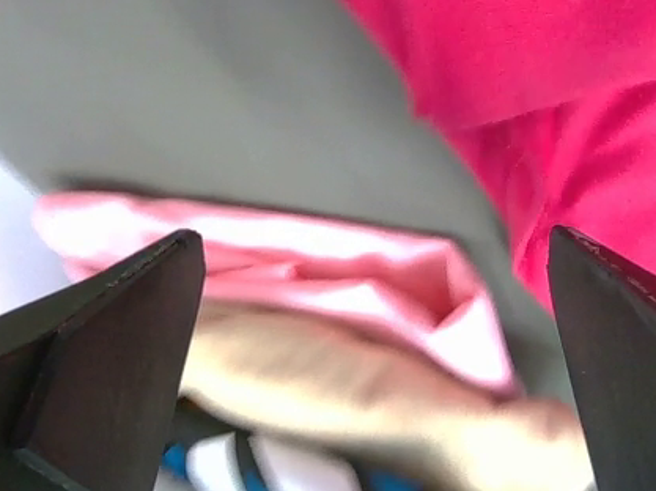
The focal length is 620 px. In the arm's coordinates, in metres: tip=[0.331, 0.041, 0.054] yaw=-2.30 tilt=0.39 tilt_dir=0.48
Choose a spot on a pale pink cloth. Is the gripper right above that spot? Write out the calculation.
Pale pink cloth: at (408, 288)
Spot straight below the gripper: (424, 142)
Offset right in the image ~ 0.000 m
Offset up in the image ~ -0.058 m
Image right, in the arm's axes = (cos(yaw), sin(yaw)) = (cos(-2.30), sin(-2.30)) = (-0.666, -0.746)
Image up, in the arm's axes = (-sin(yaw), cos(yaw)) = (0.746, -0.666)
Move = offset right * image right + offset up * image up = 0.000 * (-0.666, -0.746) + (-0.058) * (0.746, -0.666) = (-0.043, 0.039) m
Target = tip + move = (0.331, 0.041) + (-0.043, 0.039) = (0.288, 0.080) m
Distance to move = sqrt((-0.043)**2 + 0.039**2) = 0.058 m
Lined up (within 0.02 m)? 0.058 >= 0.02, so no
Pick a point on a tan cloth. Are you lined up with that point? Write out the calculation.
Tan cloth: at (288, 375)
Spot straight below the gripper: (424, 142)
Offset right in the image ~ -0.031 m
Offset up in the image ~ -0.078 m
Image right, in the arm's axes = (cos(yaw), sin(yaw)) = (cos(-2.30), sin(-2.30)) = (-0.666, -0.746)
Image up, in the arm's axes = (-sin(yaw), cos(yaw)) = (0.746, -0.666)
Move = offset right * image right + offset up * image up = -0.031 * (-0.666, -0.746) + (-0.078) * (0.746, -0.666) = (-0.038, 0.075) m
Target = tip + move = (0.331, 0.041) + (-0.038, 0.075) = (0.293, 0.116) m
Distance to move = sqrt((-0.038)**2 + 0.075**2) = 0.084 m
Lined up (within 0.02 m)? 0.084 >= 0.02, so no
